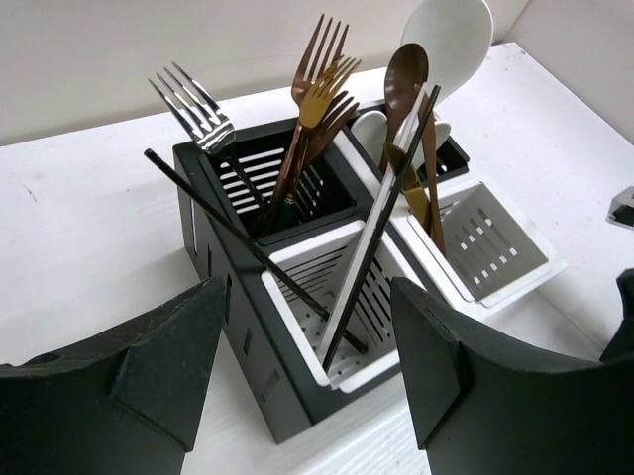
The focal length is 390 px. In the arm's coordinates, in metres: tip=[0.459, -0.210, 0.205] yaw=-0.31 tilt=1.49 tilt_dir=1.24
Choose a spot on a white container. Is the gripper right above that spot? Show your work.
White container: at (500, 257)
Where the gripper would land: (281, 341)
Error right in the picture ≈ 0.177 m
Error up in the picture ≈ 0.093 m
Picture right, in the arm's axes = (cos(yaw), sin(yaw)) = (cos(-0.31), sin(-0.31)) = (0.952, -0.305)
Picture up, in the arm's axes = (-sin(yaw), cos(yaw)) = (0.305, 0.952)
Move = error right × picture right + error up × picture up = 0.177 × (0.952, -0.305) + 0.093 × (0.305, 0.952) = (0.197, 0.035) m
Goal = tip + move = (0.459, -0.210) + (0.197, 0.035) = (0.656, -0.175) m
Distance to move = √(0.197² + 0.035²) = 0.200 m
Lined up (within 0.02 m)? 0.200 ≥ 0.02, so no
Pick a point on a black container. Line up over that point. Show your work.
Black container: at (293, 403)
Where the gripper would land: (281, 341)
Error right in the picture ≈ 0.009 m
Error up in the picture ≈ -0.026 m
Picture right, in the arm's axes = (cos(yaw), sin(yaw)) = (cos(-0.31), sin(-0.31)) = (0.952, -0.305)
Picture up, in the arm's axes = (-sin(yaw), cos(yaw)) = (0.305, 0.952)
Move = error right × picture right + error up × picture up = 0.009 × (0.952, -0.305) + (-0.026) × (0.305, 0.952) = (0.001, -0.027) m
Goal = tip + move = (0.459, -0.210) + (0.001, -0.027) = (0.460, -0.237) m
Distance to move = √(0.001² + (-0.027)²) = 0.027 m
Lined up to begin with (within 0.02 m)? 0.027 ≥ 0.02, so no
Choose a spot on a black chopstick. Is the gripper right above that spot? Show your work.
Black chopstick: at (374, 239)
Where the gripper would land: (281, 341)
Error right in the picture ≈ 0.054 m
Error up in the picture ≈ 0.068 m
Picture right, in the arm's axes = (cos(yaw), sin(yaw)) = (cos(-0.31), sin(-0.31)) = (0.952, -0.305)
Picture up, in the arm's axes = (-sin(yaw), cos(yaw)) = (0.305, 0.952)
Move = error right × picture right + error up × picture up = 0.054 × (0.952, -0.305) + 0.068 × (0.305, 0.952) = (0.072, 0.048) m
Goal = tip + move = (0.459, -0.210) + (0.072, 0.048) = (0.531, -0.162) m
Distance to move = √(0.072² + 0.048²) = 0.087 m
Lined up (within 0.02 m)? 0.087 ≥ 0.02, so no
